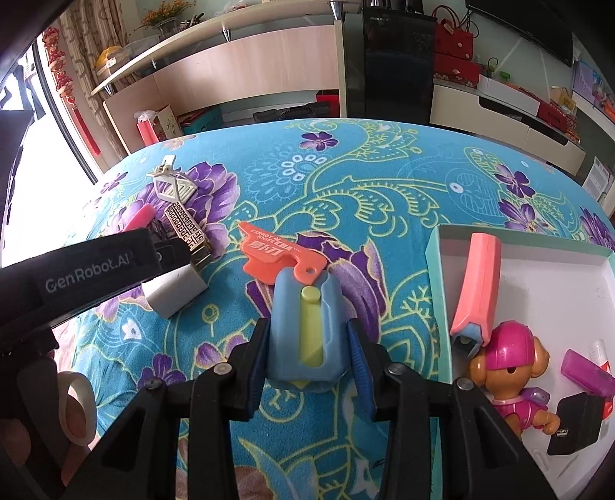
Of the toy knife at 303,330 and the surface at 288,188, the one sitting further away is the surface at 288,188.
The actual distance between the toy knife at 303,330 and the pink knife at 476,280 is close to 9 centimeters.
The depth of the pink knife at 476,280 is 10 centimeters.
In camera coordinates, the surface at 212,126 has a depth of 134 centimeters.
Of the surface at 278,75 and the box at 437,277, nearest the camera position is the box at 437,277.
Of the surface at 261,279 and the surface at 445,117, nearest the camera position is the surface at 261,279.
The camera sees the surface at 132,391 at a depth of 12 centimeters.
